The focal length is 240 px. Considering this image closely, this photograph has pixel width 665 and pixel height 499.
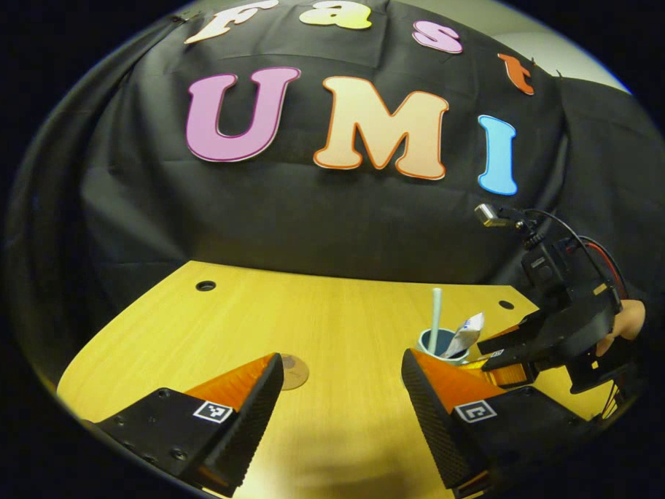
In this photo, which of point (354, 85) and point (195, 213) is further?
point (195, 213)

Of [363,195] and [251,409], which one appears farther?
[363,195]

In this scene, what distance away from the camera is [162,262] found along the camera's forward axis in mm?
556

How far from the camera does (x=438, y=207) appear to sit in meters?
0.58

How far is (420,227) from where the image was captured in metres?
0.60

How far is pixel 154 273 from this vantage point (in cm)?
54.9

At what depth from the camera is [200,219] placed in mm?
552

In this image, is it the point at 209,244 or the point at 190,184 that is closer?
the point at 190,184

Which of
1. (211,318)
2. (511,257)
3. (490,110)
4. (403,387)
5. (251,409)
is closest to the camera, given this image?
(251,409)

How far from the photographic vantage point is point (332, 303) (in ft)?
1.61

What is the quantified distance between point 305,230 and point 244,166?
23.9 cm

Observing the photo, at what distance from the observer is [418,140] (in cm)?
50.6

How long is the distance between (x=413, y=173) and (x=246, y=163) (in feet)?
1.37

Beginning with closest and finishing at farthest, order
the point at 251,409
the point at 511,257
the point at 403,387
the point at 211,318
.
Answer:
1. the point at 251,409
2. the point at 403,387
3. the point at 211,318
4. the point at 511,257

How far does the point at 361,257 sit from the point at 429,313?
25.0cm

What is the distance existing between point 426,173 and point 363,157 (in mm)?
172

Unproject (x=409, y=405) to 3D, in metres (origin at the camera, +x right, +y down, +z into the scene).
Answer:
(0.098, 0.233, 0.230)

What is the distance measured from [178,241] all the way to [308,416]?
601 mm

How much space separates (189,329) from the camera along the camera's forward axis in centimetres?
34.4

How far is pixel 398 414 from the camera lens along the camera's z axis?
0.716ft

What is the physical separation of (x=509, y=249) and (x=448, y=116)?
54.7 cm

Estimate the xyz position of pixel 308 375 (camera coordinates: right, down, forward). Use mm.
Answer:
(-37, 204, 289)

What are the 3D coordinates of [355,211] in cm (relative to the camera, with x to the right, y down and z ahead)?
(5.7, -11.0, 57.8)
